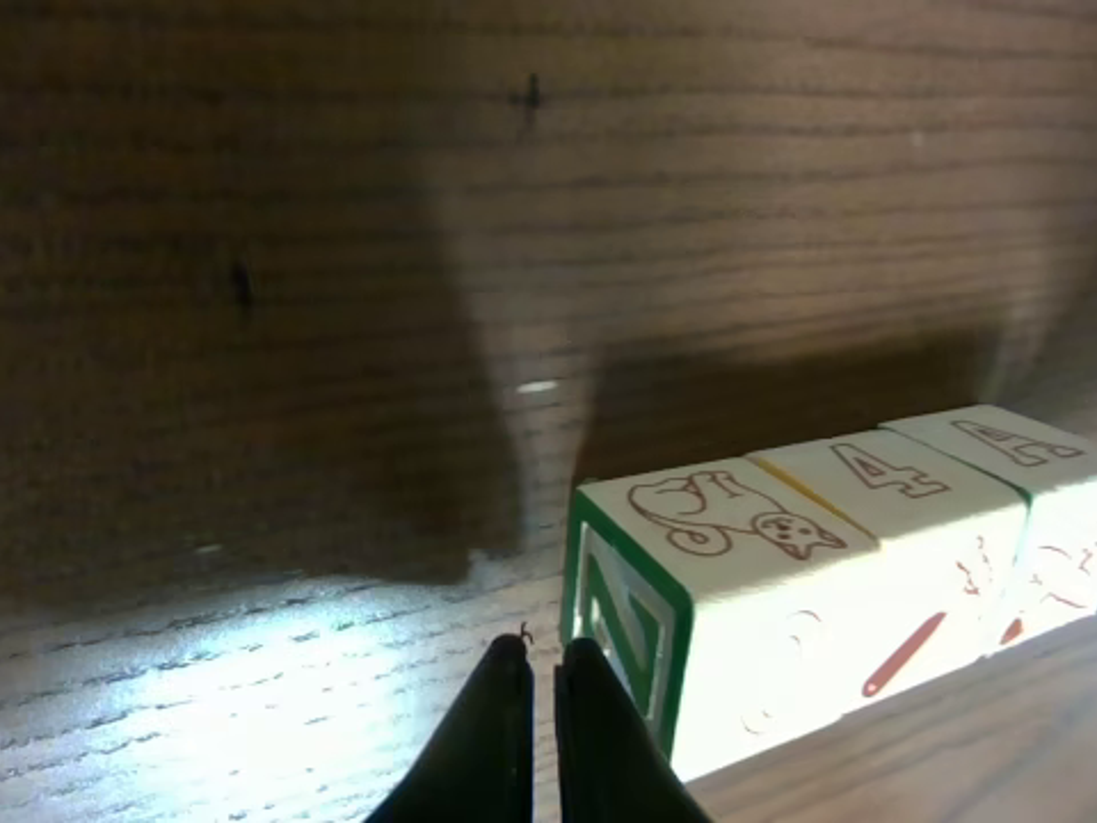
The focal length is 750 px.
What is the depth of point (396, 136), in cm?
8.0
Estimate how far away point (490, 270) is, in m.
0.090
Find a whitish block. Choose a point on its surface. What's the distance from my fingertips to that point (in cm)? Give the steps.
Where the fingertips would meet: at (537, 675), depth ≈ 9.5 cm
Whitish block: at (1079, 481), depth ≈ 10.9 cm
Ahead = object depth - fingertip depth = 10.9 - 9.5 = 1.4 cm
Right of the fingertips ≈ 8.0 cm
Down from the fingertips ≈ -2.4 cm
Straight-line distance = sqrt(ahead^2 + right^2 + down^2) = sqrt(1.4^2 + 8.0^2 + (-2.4)^2) = 8.5 cm
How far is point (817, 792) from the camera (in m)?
0.170
